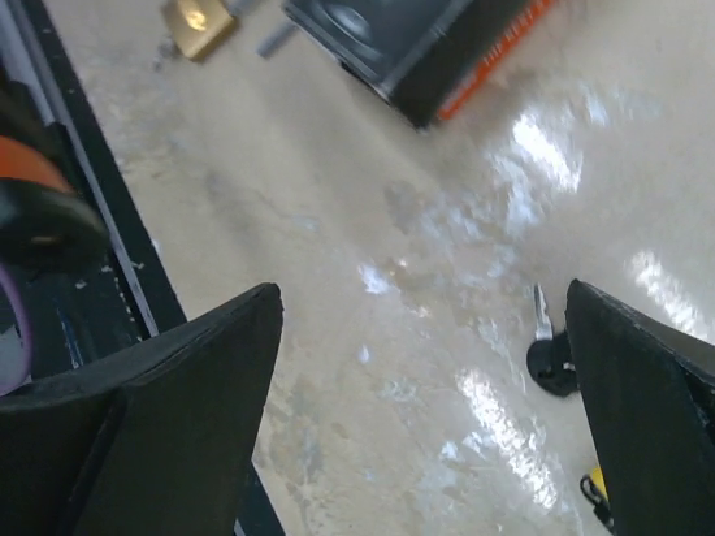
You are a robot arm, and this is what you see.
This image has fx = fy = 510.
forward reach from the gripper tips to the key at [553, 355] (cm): 4
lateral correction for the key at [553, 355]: right
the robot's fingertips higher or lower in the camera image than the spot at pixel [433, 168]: lower
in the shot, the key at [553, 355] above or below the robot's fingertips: below
